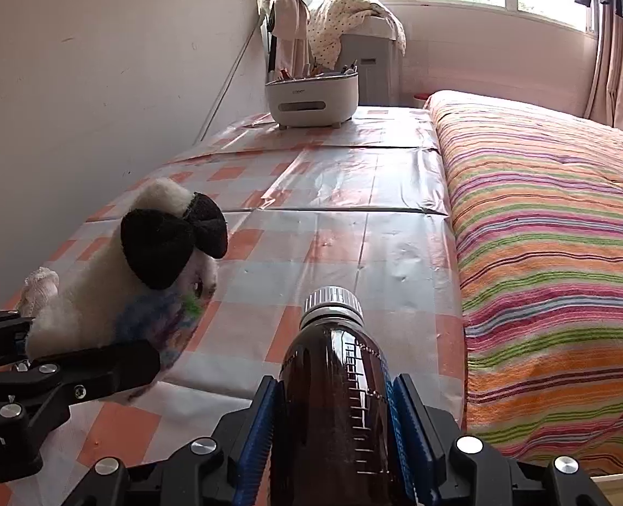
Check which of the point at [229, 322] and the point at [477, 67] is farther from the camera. point at [477, 67]
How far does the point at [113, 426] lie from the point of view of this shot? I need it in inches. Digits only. 7.0
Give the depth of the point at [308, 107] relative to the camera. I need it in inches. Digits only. 27.6
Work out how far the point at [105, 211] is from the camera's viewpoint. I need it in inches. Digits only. 20.5
